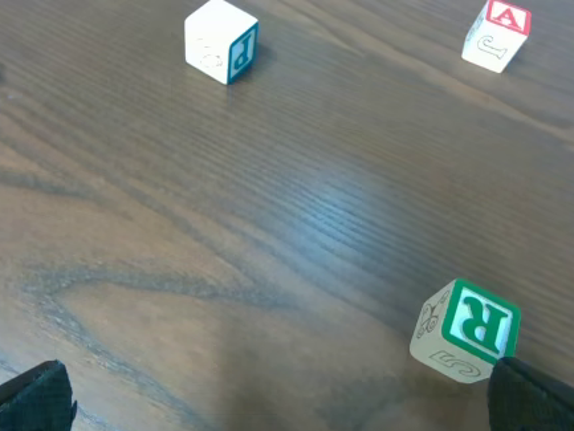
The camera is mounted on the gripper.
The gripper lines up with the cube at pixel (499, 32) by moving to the right.
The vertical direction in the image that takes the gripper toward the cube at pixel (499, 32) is up.
